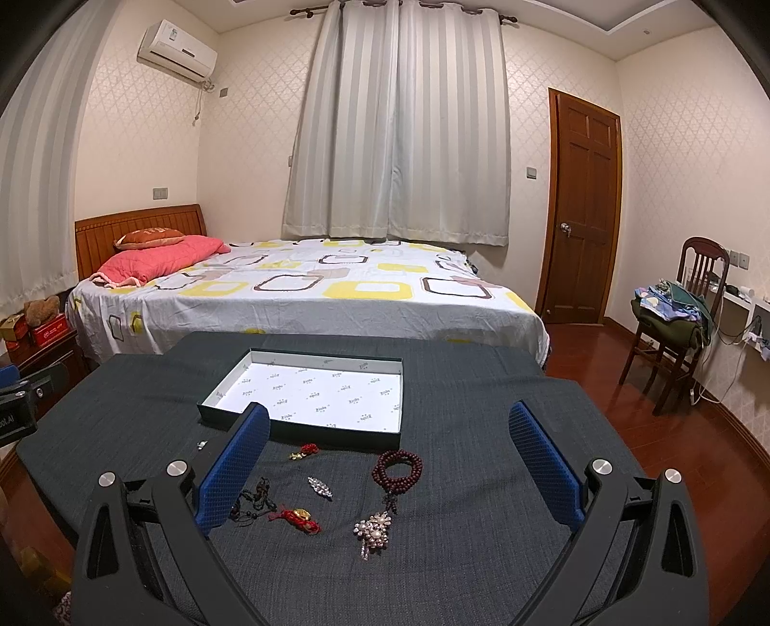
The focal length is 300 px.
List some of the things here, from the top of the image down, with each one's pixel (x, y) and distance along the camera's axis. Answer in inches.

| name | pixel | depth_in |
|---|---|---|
| bed | [399, 289] | 34.9 |
| shallow box | [327, 400] | 19.1 |
| dark red bead bracelet | [398, 486] | 12.7 |
| silver hair clip | [319, 487] | 12.3 |
| black cord necklace | [261, 504] | 11.0 |
| red cord bracelet | [299, 518] | 10.3 |
| black cord necklace | [373, 532] | 9.8 |

